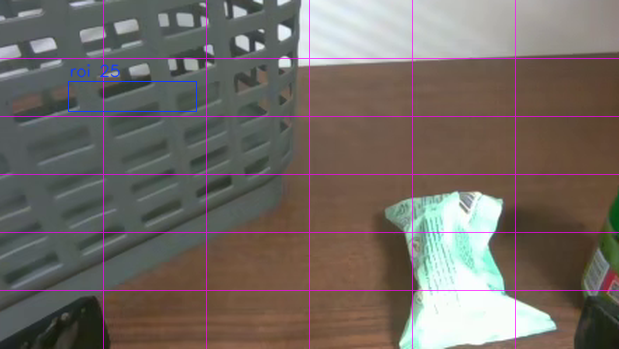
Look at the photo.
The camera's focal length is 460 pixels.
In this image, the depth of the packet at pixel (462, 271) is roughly 25 cm.
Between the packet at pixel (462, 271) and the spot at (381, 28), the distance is 40 cm.
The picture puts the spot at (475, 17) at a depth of 57 cm.
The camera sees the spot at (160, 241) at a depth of 31 cm.
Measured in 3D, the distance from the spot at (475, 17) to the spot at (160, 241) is 47 cm.
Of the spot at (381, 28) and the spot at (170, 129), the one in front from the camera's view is the spot at (170, 129).
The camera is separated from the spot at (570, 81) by 53 cm.
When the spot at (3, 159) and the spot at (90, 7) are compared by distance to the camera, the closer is the spot at (90, 7).
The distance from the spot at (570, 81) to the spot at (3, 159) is 56 cm.
